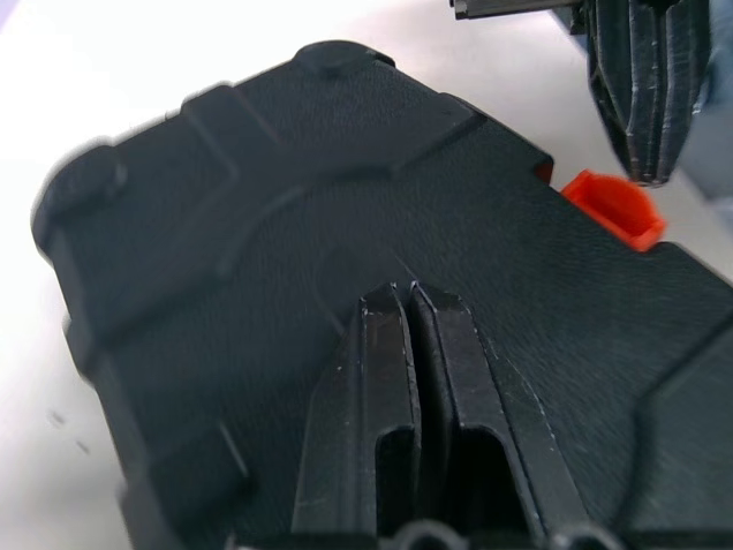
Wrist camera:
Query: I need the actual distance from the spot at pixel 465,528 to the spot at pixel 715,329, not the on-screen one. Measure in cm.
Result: 7.8 centimeters.
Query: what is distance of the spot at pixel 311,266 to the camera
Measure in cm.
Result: 11.5 centimeters.
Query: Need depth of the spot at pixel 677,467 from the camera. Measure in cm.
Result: 8.5 centimeters.
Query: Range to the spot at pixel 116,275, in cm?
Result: 11.9 centimeters.
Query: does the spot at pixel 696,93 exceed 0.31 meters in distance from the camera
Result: No.
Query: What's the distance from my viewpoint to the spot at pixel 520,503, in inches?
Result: 2.1 inches.
